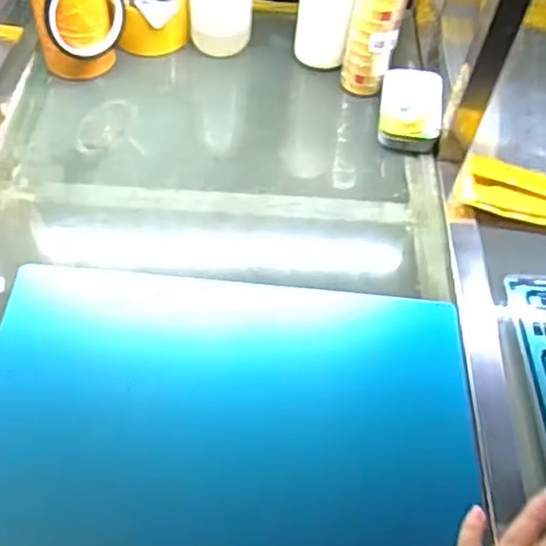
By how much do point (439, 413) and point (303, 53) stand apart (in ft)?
1.494

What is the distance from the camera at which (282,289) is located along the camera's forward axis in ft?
1.965

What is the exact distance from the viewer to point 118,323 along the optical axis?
1.861 feet

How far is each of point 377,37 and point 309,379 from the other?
1.233 ft

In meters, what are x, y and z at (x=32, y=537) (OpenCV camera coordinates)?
(-0.185, 0.203, 0.470)

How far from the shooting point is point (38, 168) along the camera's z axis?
0.660 m

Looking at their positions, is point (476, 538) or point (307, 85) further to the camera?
point (307, 85)

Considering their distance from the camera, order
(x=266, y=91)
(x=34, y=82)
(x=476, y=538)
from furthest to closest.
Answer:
(x=266, y=91) → (x=34, y=82) → (x=476, y=538)

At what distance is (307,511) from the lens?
501mm

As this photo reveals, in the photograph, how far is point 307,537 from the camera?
49.4 cm

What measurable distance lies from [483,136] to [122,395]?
459 millimetres

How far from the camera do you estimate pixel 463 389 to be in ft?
1.759

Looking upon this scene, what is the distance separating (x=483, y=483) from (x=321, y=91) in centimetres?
49.8

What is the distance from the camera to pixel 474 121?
25.66 inches

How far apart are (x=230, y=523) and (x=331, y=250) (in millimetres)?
264

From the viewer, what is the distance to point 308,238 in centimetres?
62.0

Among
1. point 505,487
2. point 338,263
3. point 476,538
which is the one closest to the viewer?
point 476,538

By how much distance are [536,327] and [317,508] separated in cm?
25.0

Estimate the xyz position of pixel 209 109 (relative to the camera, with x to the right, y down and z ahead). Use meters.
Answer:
(-0.087, -0.222, 0.875)

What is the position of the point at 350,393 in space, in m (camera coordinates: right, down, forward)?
(0.063, 0.099, 0.527)

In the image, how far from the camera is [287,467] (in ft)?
1.699

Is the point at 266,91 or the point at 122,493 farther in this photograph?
the point at 266,91
